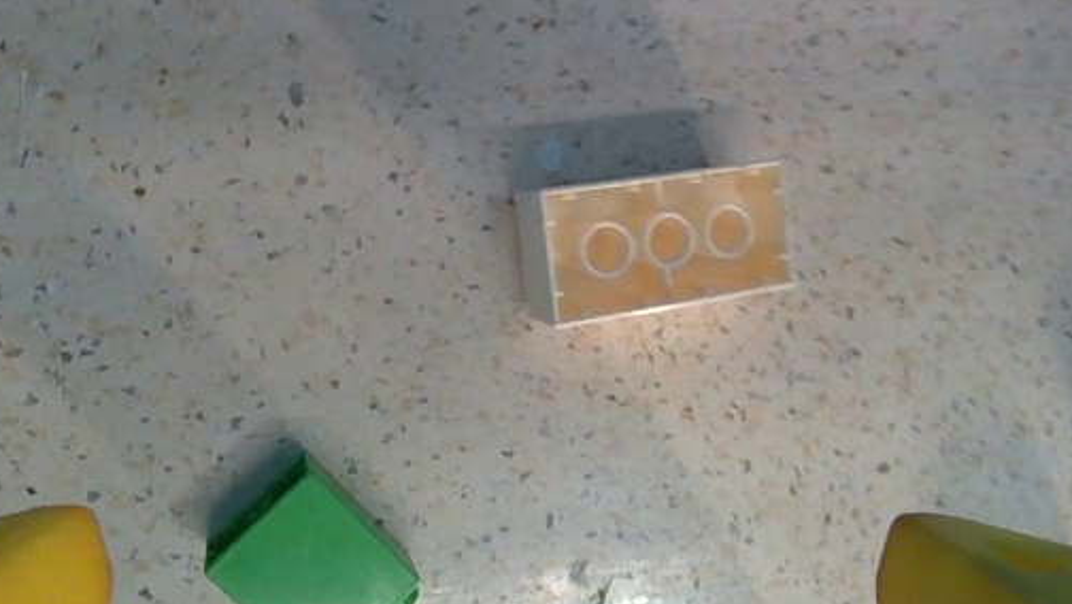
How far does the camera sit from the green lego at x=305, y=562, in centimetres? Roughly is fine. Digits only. 18
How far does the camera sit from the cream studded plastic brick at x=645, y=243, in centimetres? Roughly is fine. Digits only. 19
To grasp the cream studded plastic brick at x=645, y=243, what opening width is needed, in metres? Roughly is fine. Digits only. 0.03
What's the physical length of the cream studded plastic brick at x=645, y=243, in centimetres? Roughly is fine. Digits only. 7
